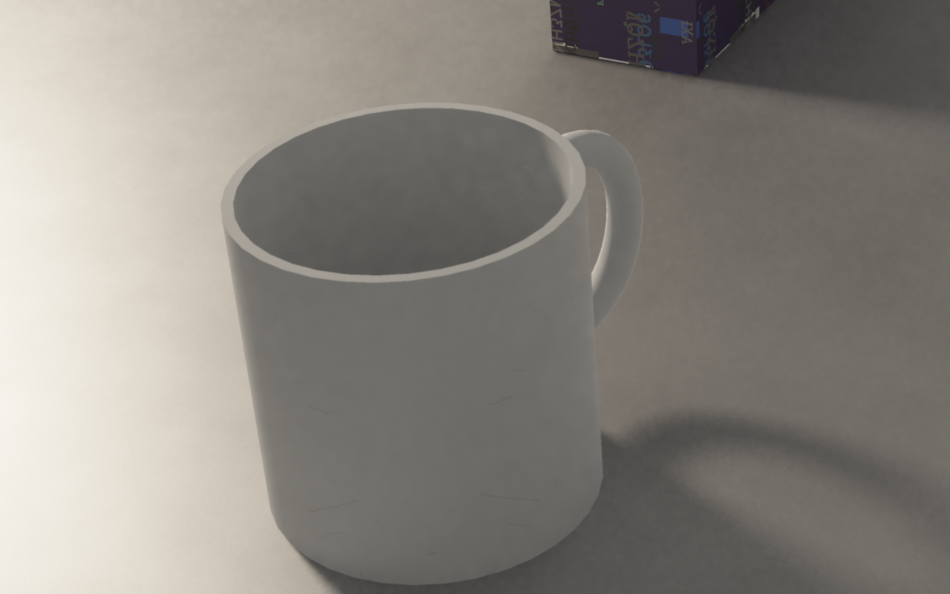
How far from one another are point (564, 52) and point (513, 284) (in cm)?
29.5

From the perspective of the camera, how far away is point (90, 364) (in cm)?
59.3

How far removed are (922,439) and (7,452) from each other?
0.246 meters

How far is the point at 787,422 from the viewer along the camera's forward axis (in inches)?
21.36

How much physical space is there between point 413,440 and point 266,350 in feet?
0.135

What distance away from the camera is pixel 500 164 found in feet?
1.720

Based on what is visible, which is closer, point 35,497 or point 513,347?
point 513,347

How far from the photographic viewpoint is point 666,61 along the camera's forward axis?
723 millimetres

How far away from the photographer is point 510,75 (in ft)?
2.405

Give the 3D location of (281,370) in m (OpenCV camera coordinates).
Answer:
(-0.045, 0.017, 0.479)

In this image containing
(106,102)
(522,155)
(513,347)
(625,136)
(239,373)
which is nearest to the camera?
(513,347)

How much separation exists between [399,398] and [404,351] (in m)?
0.013

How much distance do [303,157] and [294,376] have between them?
0.225ft

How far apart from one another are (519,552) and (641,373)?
0.087 m

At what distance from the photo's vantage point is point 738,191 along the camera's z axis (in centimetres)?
64.9

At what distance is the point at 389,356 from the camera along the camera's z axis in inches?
18.21

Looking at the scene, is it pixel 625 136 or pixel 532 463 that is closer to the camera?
pixel 532 463

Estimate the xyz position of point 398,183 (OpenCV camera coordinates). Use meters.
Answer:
(-0.020, -0.030, 0.535)

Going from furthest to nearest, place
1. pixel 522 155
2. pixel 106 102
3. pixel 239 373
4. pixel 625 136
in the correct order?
pixel 106 102
pixel 625 136
pixel 239 373
pixel 522 155

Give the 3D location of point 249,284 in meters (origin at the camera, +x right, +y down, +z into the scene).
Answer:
(-0.052, -0.003, 0.474)

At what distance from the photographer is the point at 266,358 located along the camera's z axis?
0.483m

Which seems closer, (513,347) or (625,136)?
(513,347)

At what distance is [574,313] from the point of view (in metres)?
0.484
